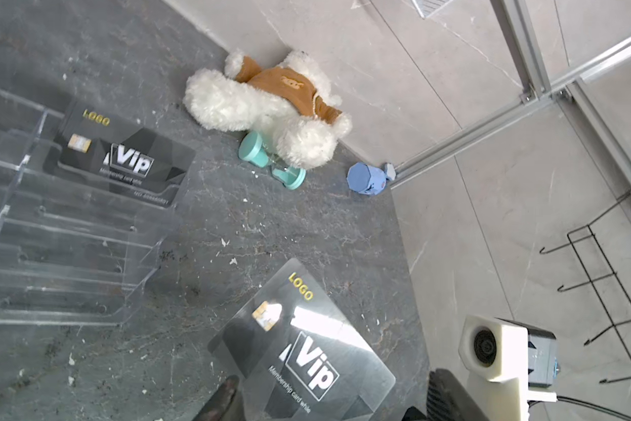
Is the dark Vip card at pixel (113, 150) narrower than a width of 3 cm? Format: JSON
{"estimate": false}

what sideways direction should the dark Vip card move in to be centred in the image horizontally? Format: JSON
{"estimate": "right"}

